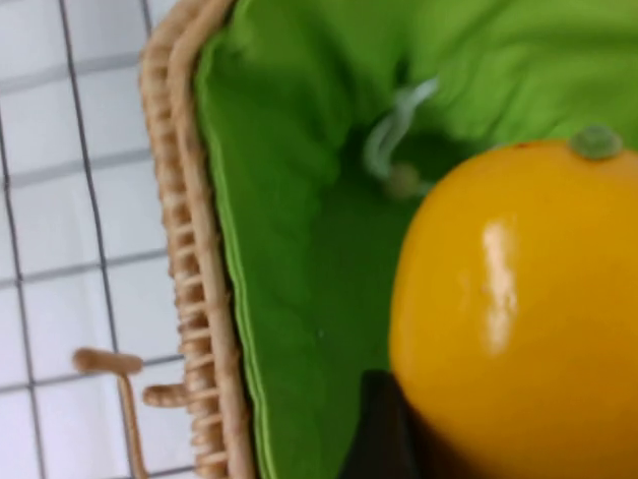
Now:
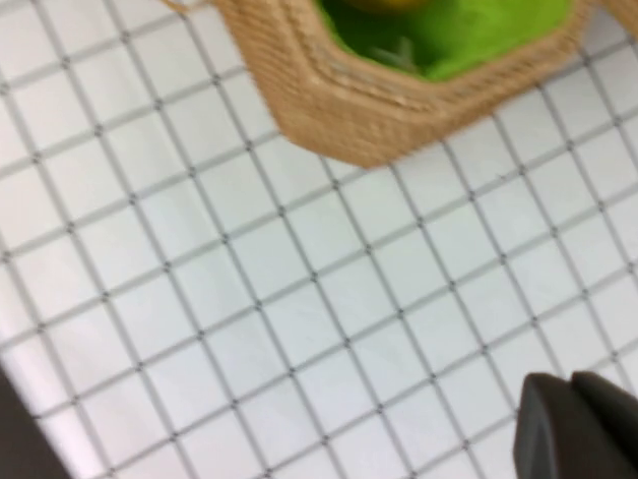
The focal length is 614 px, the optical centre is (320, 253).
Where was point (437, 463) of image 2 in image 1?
out of view
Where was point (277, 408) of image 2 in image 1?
out of view
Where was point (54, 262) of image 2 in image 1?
out of view
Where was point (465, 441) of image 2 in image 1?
out of view
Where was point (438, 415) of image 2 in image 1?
out of view
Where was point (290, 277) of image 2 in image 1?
out of view
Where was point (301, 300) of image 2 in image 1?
out of view
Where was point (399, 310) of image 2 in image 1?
out of view
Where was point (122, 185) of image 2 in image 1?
out of view
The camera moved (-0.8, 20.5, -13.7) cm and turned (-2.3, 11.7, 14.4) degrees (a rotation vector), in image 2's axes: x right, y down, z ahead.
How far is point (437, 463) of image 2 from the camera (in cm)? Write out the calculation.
Same point in image 1: out of view, so can't triangulate
Estimated depth ≈ 41.6 cm
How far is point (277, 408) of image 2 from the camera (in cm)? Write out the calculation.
Same point in image 1: out of view, so can't triangulate
Estimated depth ≈ 40.4 cm
